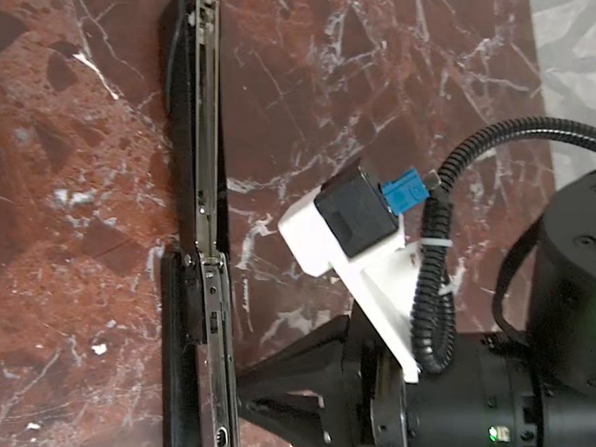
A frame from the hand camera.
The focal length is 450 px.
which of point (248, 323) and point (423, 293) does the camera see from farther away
The farther one is point (248, 323).
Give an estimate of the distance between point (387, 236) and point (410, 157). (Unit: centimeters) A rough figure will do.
It comes to 24 centimetres.
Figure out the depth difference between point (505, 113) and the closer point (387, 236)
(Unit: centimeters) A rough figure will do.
Point (505, 113) sits 36 centimetres further back.
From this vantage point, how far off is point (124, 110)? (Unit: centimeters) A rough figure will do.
25 centimetres or so.
